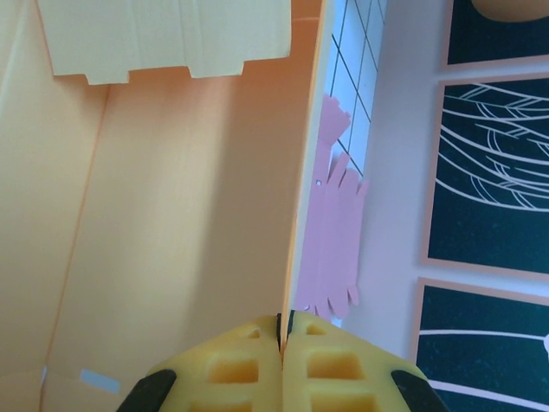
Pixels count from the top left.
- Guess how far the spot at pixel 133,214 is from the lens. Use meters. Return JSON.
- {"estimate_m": 0.140}
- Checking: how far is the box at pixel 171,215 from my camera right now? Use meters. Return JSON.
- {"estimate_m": 0.138}
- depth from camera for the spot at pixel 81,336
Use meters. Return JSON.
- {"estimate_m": 0.137}
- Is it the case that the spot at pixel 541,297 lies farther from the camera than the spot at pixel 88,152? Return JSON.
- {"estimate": true}
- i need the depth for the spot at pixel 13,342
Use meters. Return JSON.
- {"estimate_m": 0.129}
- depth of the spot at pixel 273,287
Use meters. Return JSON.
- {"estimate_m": 0.126}
